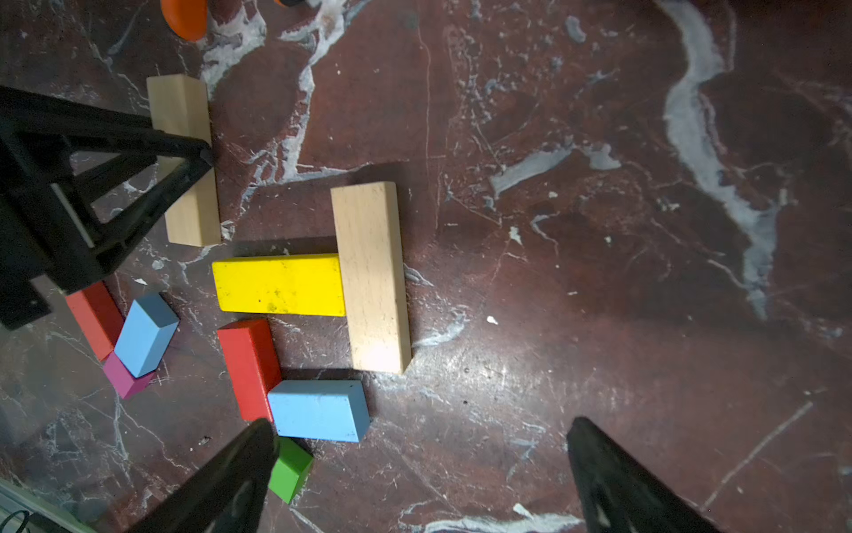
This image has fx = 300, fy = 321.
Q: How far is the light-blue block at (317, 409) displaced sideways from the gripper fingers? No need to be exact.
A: About 6 centimetres left.
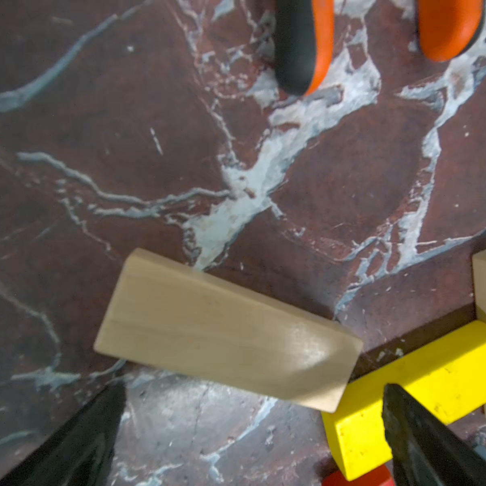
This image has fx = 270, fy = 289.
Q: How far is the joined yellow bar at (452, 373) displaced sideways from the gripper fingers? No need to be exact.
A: About 9 centimetres right.
